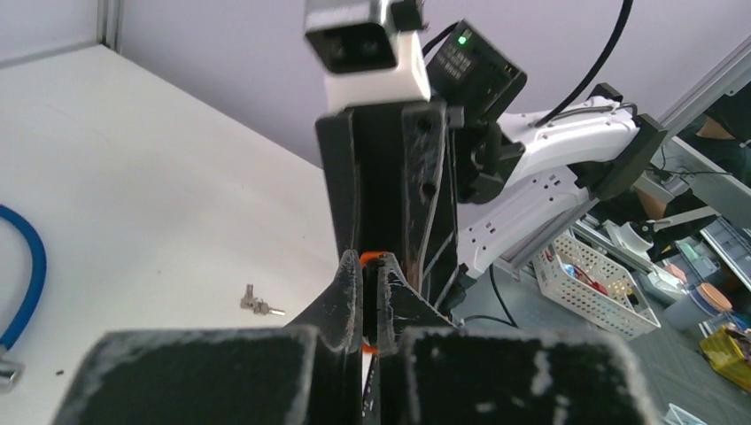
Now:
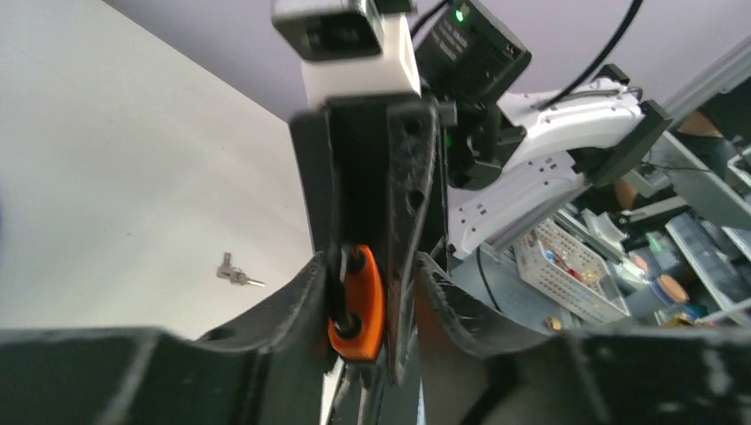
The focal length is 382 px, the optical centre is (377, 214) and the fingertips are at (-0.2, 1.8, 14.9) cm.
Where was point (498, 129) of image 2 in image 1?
[498, 145]
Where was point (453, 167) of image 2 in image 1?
[459, 179]
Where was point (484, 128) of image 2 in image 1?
[486, 144]
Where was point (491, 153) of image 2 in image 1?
[493, 167]
